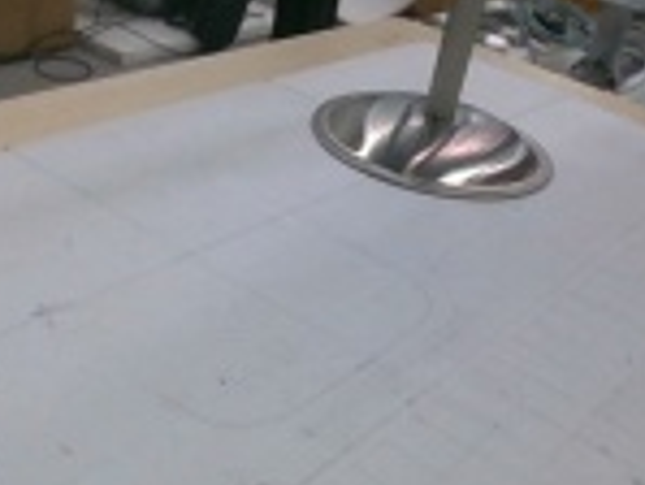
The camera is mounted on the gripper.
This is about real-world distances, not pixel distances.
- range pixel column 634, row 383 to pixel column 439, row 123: 9.6 inches
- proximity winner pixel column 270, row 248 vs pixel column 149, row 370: Pixel column 149, row 370
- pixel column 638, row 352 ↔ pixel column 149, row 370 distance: 8.6 inches
